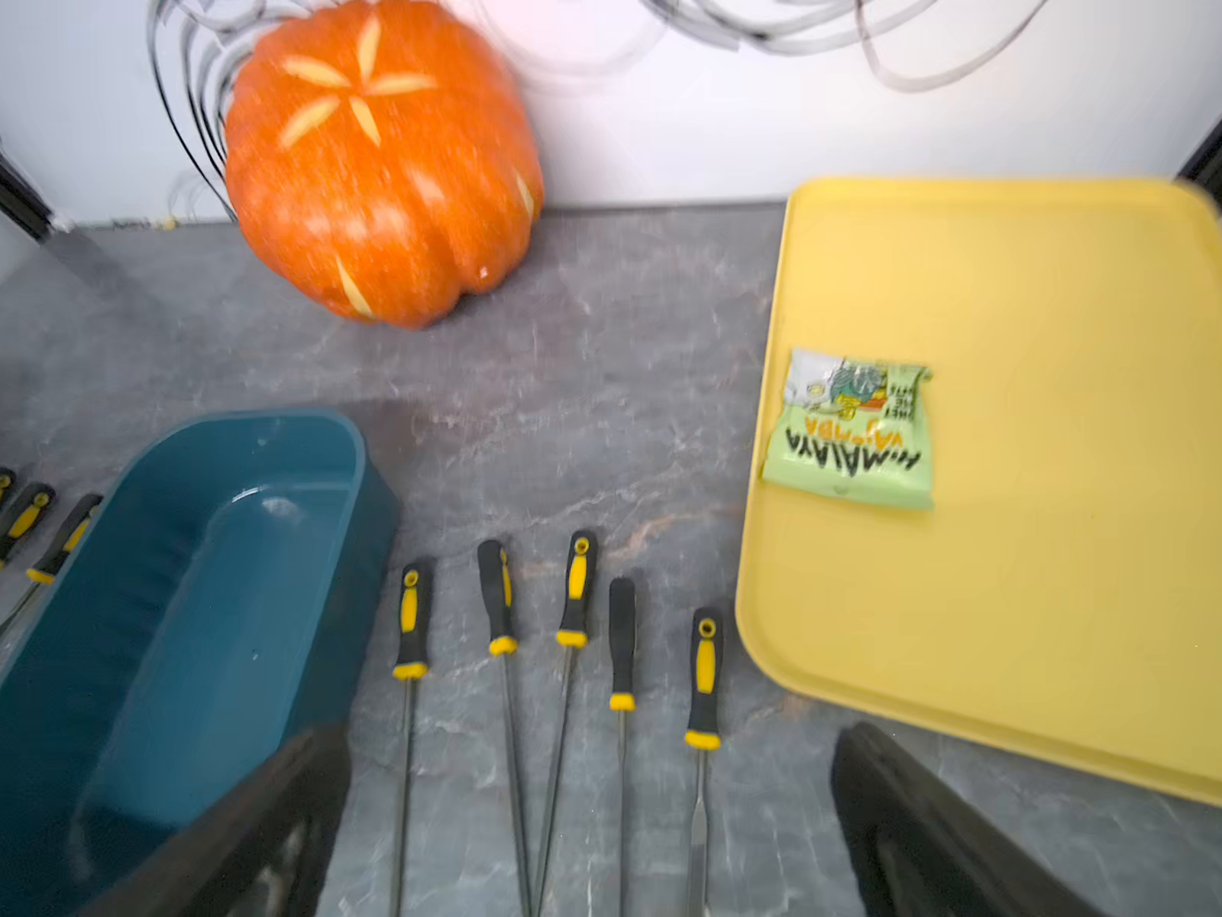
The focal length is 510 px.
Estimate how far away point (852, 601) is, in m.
0.267
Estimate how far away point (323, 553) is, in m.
0.335
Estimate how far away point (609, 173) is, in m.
0.483
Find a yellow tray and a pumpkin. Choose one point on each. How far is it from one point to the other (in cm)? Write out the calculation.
Yellow tray: at (1097, 619), depth ≈ 24.3 cm
Pumpkin: at (384, 179), depth ≈ 32.6 cm
Gap across the image ≈ 44.1 cm
Depth gap = 32.6 - 24.3 = 8.3 cm
Straight-line distance = √(gap across the image² + depth gap²) = √(44.1² + 8.3²) = 44.9 cm
